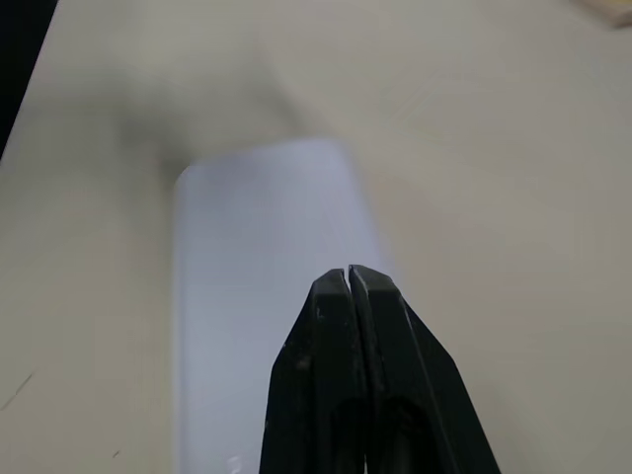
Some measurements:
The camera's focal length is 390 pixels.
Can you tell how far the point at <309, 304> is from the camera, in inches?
3.1 in
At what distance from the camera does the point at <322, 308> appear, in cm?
7.3 cm
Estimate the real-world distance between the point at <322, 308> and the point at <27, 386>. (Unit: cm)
15.6 cm
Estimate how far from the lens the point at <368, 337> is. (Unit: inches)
2.6 in
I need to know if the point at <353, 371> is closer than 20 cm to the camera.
yep
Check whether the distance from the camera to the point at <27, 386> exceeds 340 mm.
nope
